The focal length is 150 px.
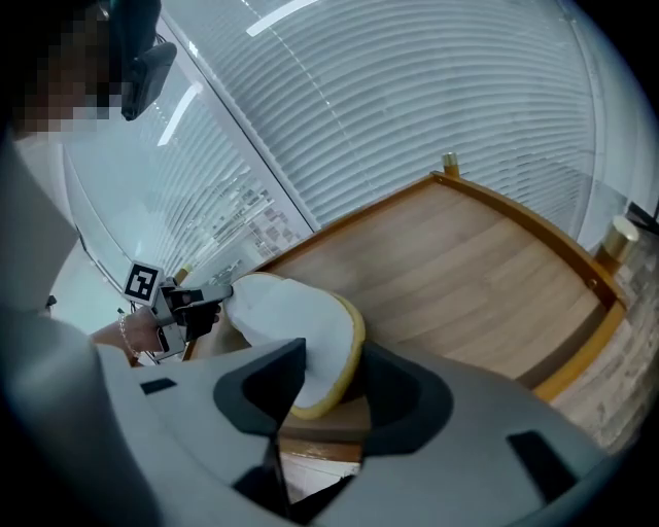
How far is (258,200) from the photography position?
1.148 ft

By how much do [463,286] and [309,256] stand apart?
221 mm

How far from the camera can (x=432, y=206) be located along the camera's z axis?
0.180 metres

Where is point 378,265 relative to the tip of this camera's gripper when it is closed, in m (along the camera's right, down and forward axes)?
(0.057, -0.052, 0.062)

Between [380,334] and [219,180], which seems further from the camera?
[219,180]

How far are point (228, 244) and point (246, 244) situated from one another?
0.074 meters

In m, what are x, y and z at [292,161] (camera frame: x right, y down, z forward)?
(-0.084, -0.215, 0.283)

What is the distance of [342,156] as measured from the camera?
0.275m

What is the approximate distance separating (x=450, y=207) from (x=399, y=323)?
0.157 metres

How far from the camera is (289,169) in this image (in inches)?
11.53

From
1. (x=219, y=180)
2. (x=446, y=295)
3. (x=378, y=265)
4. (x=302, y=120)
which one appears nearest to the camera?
(x=446, y=295)

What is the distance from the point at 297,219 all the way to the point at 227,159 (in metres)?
0.231

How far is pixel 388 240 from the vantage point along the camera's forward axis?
186mm

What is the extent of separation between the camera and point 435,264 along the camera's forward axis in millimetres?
129

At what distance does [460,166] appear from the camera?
0.249 m

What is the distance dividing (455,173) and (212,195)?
0.543 meters

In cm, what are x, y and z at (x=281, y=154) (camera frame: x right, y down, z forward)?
(-10.7, -22.7, 27.4)

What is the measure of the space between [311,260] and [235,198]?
293mm

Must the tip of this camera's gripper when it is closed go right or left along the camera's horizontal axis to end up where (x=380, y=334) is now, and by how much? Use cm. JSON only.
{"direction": "right", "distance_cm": 4.5}

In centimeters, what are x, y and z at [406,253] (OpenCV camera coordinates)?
(7.8, -1.1, 15.7)

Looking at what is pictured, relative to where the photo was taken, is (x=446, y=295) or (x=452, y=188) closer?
(x=446, y=295)

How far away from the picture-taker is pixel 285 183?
0.307 metres

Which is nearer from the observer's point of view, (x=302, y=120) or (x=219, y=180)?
(x=302, y=120)

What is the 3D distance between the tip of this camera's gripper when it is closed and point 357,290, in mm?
68

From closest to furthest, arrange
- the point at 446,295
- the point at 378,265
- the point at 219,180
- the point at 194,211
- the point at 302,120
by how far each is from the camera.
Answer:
the point at 446,295
the point at 378,265
the point at 302,120
the point at 219,180
the point at 194,211

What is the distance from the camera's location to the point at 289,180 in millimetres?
306
